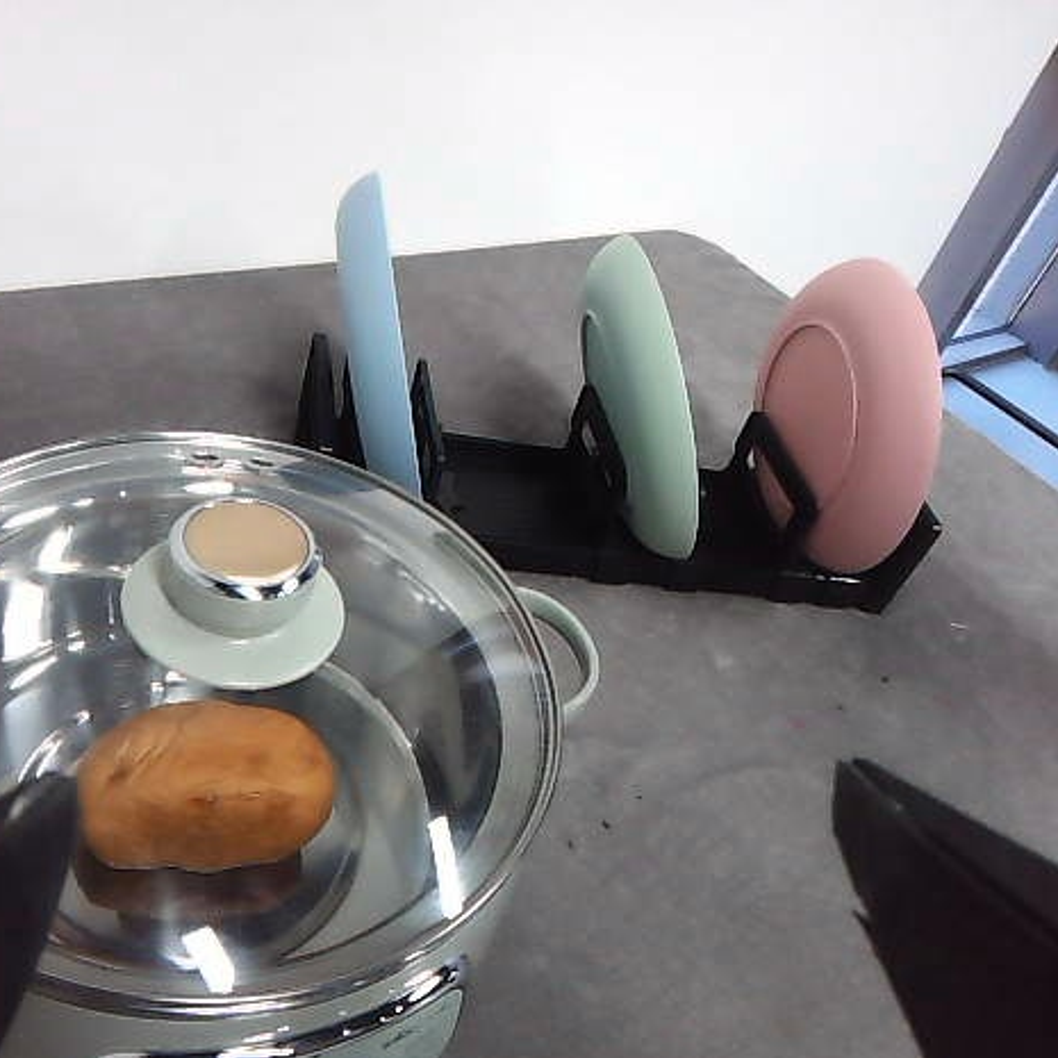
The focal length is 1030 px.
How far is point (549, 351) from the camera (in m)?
0.878
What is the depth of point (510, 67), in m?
0.878
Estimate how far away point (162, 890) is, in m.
0.392
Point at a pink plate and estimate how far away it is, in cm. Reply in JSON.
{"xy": [847, 392], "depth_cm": 61.2}
